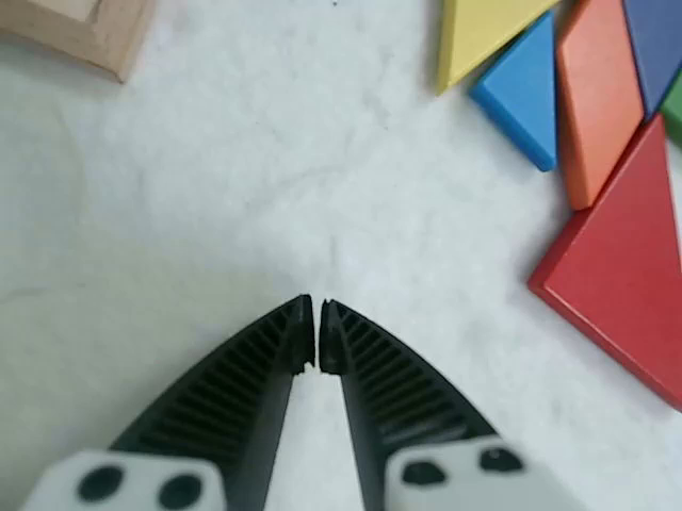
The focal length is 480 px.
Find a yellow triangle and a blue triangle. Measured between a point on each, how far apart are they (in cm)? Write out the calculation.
Yellow triangle: at (480, 27), depth ~ 13.7 cm
Blue triangle: at (515, 93), depth ~ 13.9 cm
Offset across the image ~ 2.1 cm
Depth offset = 13.9 - 13.7 = 0.2 cm
Total distance = sqrt(offset across the image**2 + depth offset**2) = sqrt(2.1**2 + 0.2**2) = 2.1 cm
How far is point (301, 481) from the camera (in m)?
0.130
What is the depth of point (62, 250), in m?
0.125
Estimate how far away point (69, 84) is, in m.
0.126
